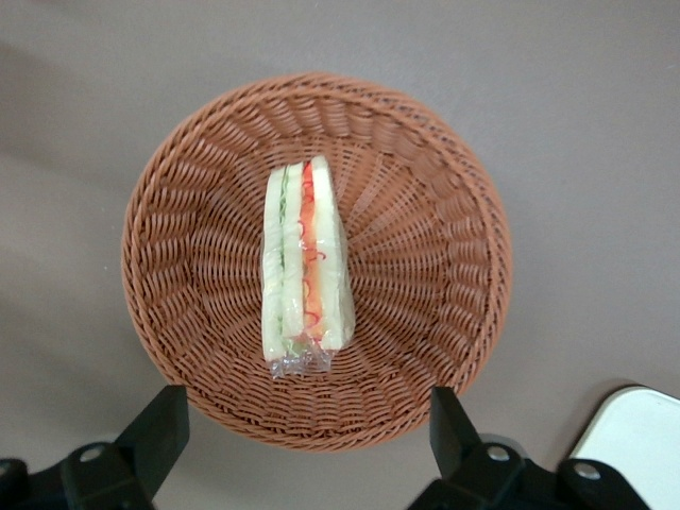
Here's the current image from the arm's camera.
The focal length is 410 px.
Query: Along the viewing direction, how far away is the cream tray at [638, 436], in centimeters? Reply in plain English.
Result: The z-distance from the camera to the cream tray at [638, 436] is 38.8cm.
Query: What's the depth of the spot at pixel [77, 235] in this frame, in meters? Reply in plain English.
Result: The distance between the lens and the spot at pixel [77, 235] is 0.364m.
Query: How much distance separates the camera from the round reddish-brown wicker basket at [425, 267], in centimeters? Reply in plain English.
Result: Relative to the camera, the round reddish-brown wicker basket at [425, 267] sits at a depth of 34.4cm.
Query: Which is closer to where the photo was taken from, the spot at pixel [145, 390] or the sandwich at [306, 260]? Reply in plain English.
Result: In this photo, of the spot at pixel [145, 390] and the sandwich at [306, 260], the one closer to the camera is the sandwich at [306, 260].
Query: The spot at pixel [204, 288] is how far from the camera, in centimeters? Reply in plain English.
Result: The estimated depth of the spot at pixel [204, 288] from the camera is 35.7cm.
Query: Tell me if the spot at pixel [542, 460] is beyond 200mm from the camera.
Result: Yes.
